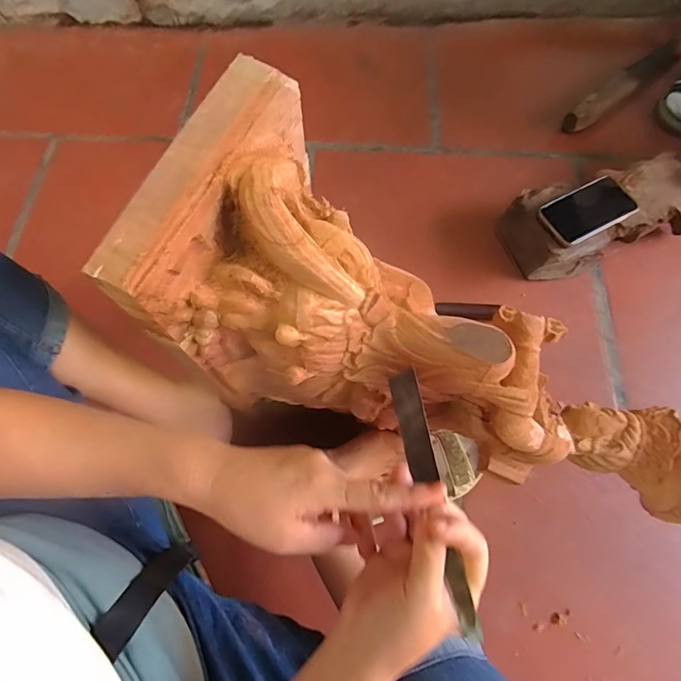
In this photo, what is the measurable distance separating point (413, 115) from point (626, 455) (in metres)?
0.728

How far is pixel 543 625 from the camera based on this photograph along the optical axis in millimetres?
540

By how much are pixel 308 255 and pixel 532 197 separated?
1.672ft

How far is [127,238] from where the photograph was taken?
27.1 cm

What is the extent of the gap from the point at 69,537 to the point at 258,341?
21.8cm

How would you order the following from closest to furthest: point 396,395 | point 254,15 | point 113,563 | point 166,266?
point 166,266 < point 396,395 < point 113,563 < point 254,15

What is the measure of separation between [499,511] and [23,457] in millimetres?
549

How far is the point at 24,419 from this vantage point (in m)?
0.296

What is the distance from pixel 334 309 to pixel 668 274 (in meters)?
0.698

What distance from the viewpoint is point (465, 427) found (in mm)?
431

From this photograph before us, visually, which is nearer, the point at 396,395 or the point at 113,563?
the point at 396,395

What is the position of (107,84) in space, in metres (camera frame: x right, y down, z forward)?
(-0.558, -0.612, 1.017)

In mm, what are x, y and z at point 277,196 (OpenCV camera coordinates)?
(-44, -101, 298)

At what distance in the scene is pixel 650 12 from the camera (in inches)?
35.86

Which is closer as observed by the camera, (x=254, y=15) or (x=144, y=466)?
(x=144, y=466)

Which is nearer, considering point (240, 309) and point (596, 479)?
point (240, 309)

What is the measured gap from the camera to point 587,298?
70.2cm

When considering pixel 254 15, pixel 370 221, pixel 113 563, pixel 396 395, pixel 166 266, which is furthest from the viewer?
pixel 254 15

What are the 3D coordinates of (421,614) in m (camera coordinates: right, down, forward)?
(0.047, 0.160, 0.248)

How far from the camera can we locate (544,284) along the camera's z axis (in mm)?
709

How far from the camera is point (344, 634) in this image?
0.270m

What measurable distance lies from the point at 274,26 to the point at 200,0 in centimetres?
16.1

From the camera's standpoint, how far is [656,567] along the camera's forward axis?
558mm
